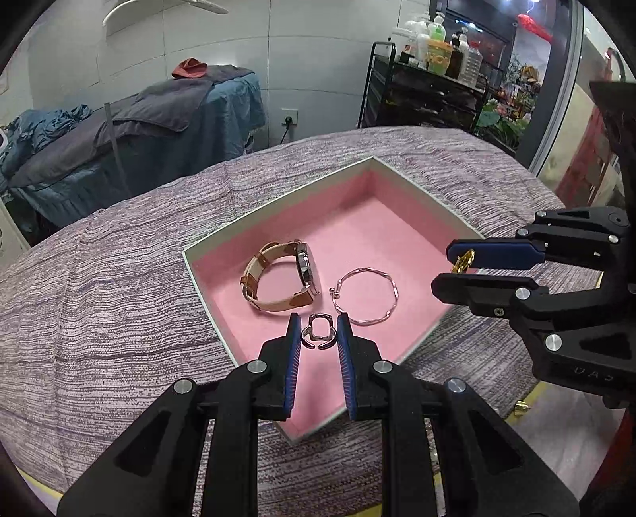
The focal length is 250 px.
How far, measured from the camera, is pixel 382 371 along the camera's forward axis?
0.076 metres

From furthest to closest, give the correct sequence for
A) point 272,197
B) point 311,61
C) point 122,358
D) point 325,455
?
1. point 311,61
2. point 272,197
3. point 122,358
4. point 325,455

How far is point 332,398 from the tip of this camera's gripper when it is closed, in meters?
0.065

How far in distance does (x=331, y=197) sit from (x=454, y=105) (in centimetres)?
72.0

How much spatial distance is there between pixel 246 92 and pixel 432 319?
90.0cm

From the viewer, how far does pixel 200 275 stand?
18.0 cm

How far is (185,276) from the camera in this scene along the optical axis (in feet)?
0.665

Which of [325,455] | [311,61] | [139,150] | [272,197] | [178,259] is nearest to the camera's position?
[325,455]

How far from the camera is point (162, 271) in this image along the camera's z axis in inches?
8.05

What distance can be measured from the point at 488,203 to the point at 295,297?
27.2cm

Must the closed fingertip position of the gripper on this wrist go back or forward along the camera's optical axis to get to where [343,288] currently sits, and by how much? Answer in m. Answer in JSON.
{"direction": "forward", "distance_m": 0.067}

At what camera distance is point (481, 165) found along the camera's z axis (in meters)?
0.320

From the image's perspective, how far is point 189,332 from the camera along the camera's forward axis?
172mm

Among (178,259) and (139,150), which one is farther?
(139,150)

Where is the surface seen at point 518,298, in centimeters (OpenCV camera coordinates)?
(8.1, 1.7, 7.3)

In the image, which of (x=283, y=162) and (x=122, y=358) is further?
(x=283, y=162)

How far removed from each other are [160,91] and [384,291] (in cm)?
81.1

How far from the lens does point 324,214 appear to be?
0.776 ft

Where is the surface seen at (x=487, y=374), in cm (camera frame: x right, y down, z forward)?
(13.7, 9.4, 14.5)

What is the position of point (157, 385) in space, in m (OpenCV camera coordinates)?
(-0.124, 0.100, 0.140)

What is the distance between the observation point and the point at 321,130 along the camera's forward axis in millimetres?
1192

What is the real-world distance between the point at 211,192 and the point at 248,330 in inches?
7.35

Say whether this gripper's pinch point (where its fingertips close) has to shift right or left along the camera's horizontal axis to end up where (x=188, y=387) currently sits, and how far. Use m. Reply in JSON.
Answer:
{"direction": "left", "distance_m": 0.042}

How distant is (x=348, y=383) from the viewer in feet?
0.258

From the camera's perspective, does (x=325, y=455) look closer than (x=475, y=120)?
Yes

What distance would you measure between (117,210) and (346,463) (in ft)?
1.319

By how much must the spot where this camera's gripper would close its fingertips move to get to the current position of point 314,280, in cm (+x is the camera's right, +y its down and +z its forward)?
(-0.2, -1.8, 4.0)
